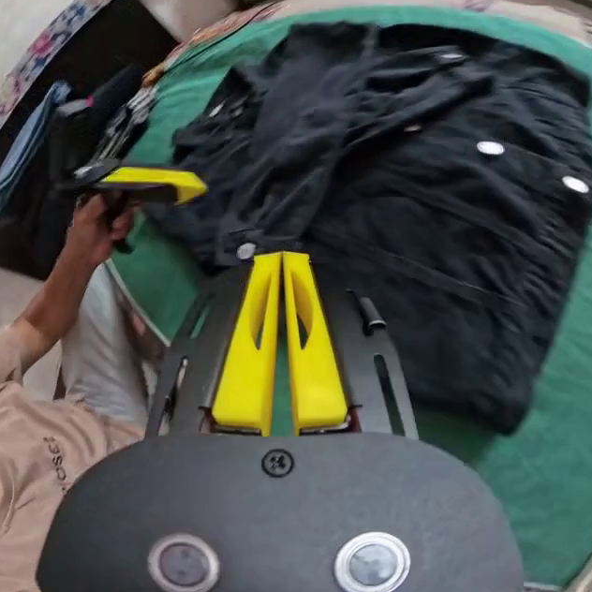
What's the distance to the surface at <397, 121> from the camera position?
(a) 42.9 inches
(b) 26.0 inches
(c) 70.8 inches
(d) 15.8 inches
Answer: d
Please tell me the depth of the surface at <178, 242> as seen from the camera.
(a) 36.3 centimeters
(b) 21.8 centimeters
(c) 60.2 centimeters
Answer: c
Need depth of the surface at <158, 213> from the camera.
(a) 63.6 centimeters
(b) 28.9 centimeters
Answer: a
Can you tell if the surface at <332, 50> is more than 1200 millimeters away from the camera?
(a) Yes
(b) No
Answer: b
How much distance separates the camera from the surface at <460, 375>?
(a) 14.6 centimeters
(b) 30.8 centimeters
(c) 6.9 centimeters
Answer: b
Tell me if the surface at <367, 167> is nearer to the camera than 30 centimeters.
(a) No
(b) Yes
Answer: a
